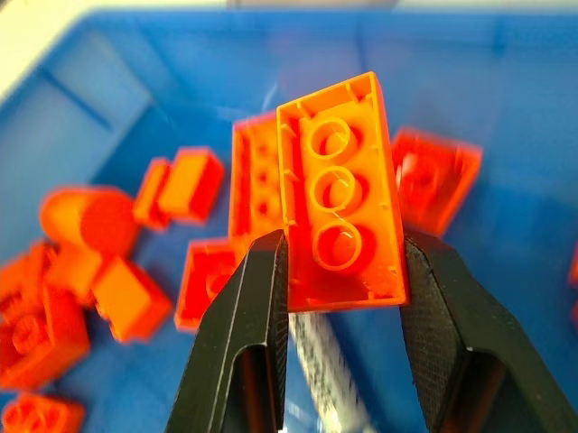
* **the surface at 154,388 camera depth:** 13.6 centimetres
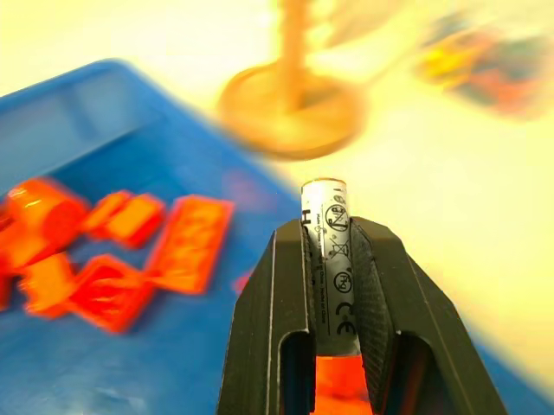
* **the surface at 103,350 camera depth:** 17.4 centimetres
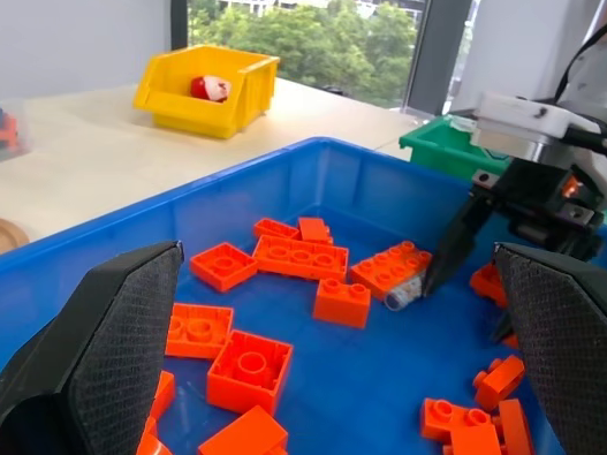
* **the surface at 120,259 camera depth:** 8.2 centimetres
